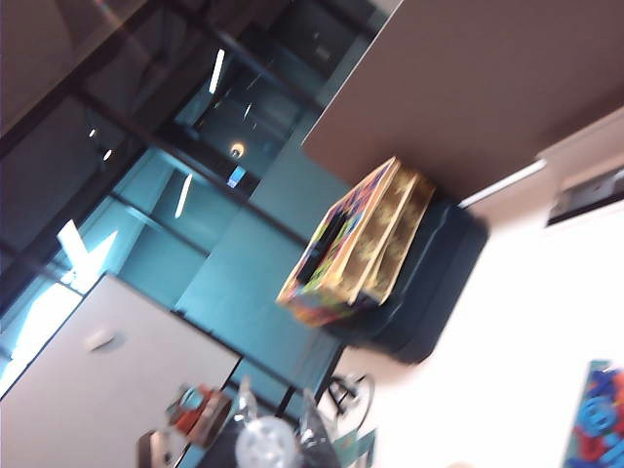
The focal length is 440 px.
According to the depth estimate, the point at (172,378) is 2.22 m from the camera.
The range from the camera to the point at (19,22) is 2.29 m.
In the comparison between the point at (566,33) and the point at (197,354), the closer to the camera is the point at (566,33).
